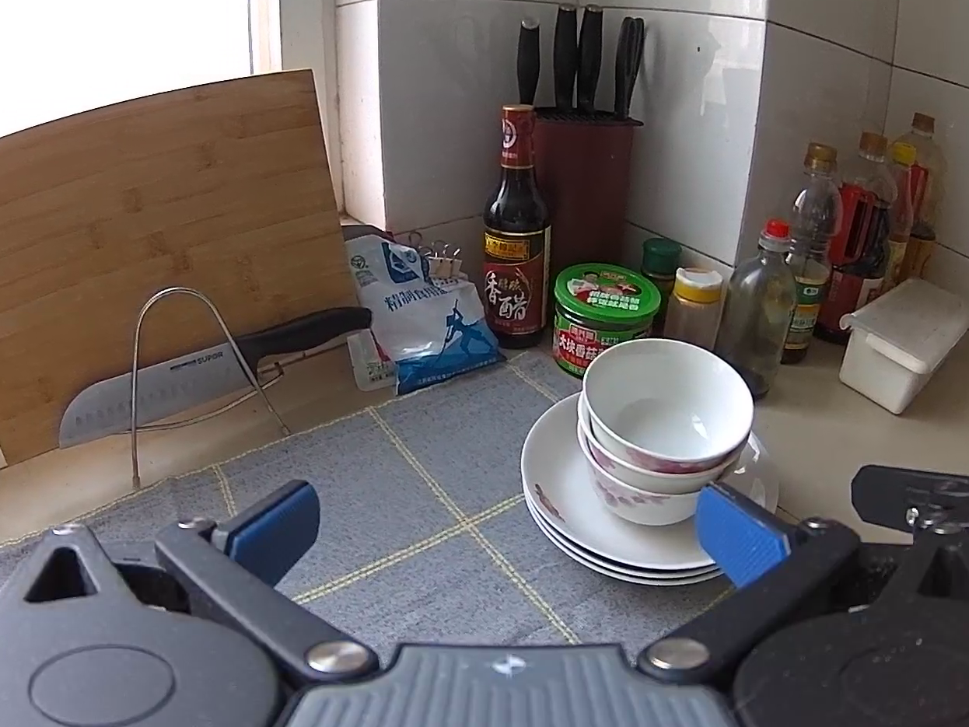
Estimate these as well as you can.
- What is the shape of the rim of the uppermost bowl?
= Round
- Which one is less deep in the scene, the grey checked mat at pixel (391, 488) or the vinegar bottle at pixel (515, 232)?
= grey checked mat
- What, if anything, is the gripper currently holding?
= Nothing
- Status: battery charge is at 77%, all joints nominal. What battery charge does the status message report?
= 77%
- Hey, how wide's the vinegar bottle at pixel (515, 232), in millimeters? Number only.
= 62
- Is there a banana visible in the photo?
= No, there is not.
